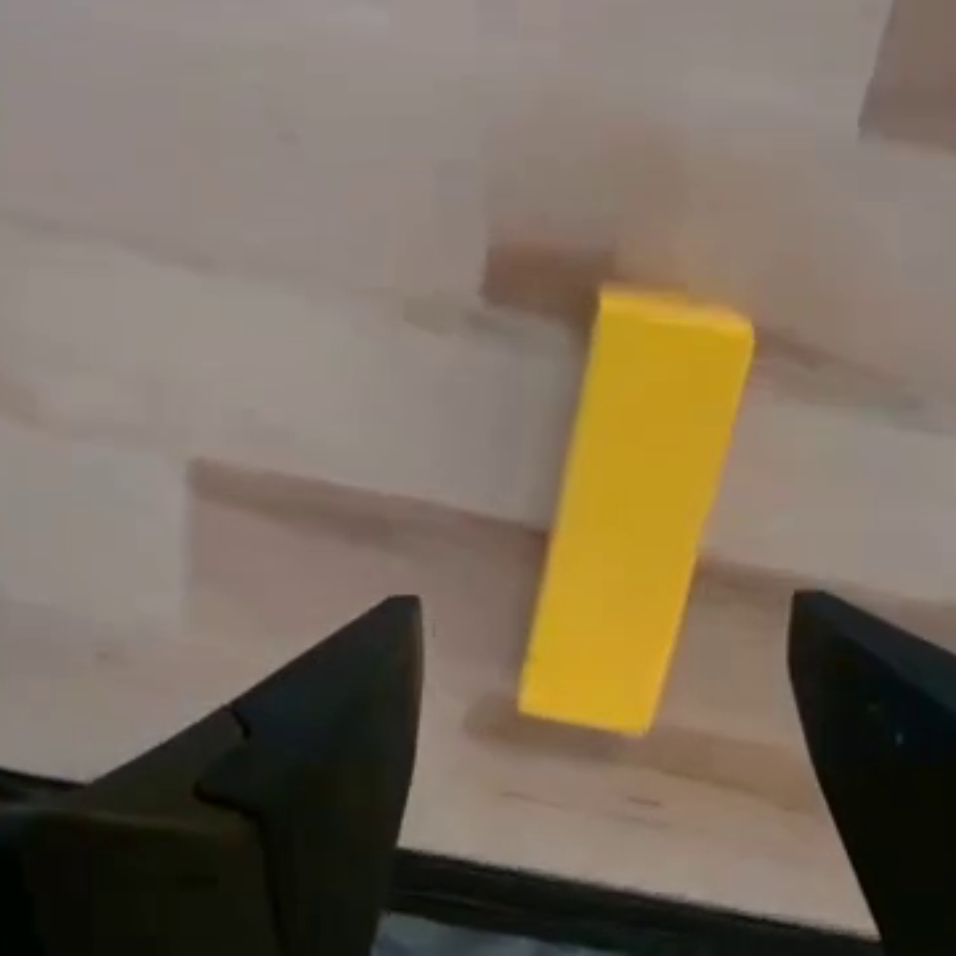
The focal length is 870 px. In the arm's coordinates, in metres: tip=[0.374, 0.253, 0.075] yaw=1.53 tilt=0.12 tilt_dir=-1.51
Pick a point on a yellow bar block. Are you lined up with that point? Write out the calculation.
Yellow bar block: at (673, 343)
Spot straight below the gripper: (627, 470)
Offset right in the image ≈ 0.007 m
Offset up in the image ≈ 0.023 m
Image right, in the arm's axes = (cos(yaw), sin(yaw)) = (cos(1.53), sin(1.53)) = (0.041, 0.999)
Image up, in the arm's axes = (-sin(yaw), cos(yaw)) = (-0.999, 0.041)
Move = offset right * image right + offset up * image up = 0.007 * (0.041, 0.999) + 0.023 * (-0.999, 0.041) = (-0.023, 0.008) m
Target = tip + move = (0.374, 0.253) + (-0.023, 0.008) = (0.351, 0.261) m
Length of the move = sqrt((-0.023)^2 + 0.008^2) = 0.024 m
Lined up (within 0.02 m)? 0.024 >= 0.02, so no
